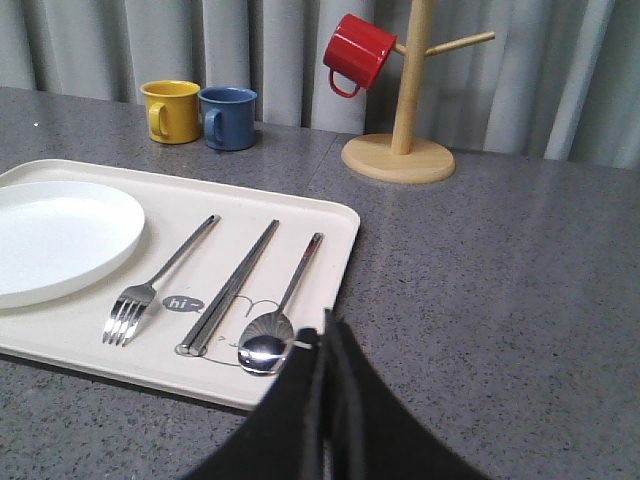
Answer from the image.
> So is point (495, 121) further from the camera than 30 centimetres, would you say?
Yes
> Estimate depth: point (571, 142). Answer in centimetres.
About 68.2 centimetres.
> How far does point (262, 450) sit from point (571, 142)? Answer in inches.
The distance is about 28.6 inches.
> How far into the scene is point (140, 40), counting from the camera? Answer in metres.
Point (140, 40) sits about 0.750 metres away.
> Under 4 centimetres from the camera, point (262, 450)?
No
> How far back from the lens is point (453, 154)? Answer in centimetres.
Its depth is about 68.6 centimetres.
